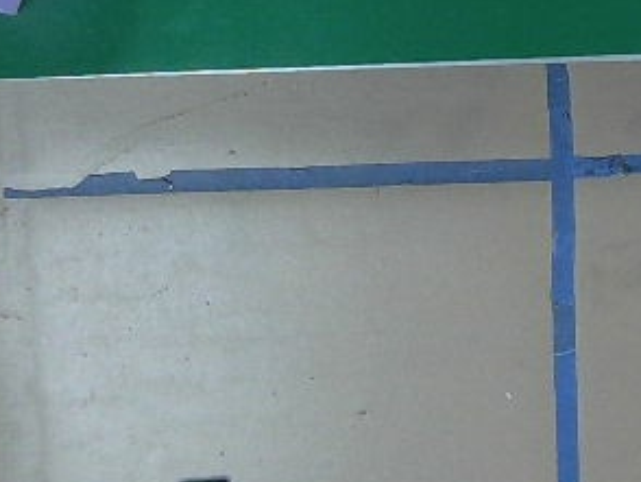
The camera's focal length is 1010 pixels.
The z-distance from the camera to pixel (341, 164) is 18.0 in.
The 3D distance between pixel (280, 302) and pixel (199, 254) comes to 1.7 in.
Pixel (406, 97) is at a depth of 17.6 in.
The camera sees pixel (199, 254) at a depth of 18.7 in.
The camera is separated from pixel (463, 310) by 18.3 in.
The estimated distance from pixel (406, 97) to pixel (371, 408) is 5.7 in.
The z-distance from the camera to pixel (371, 408) is 18.9 in.
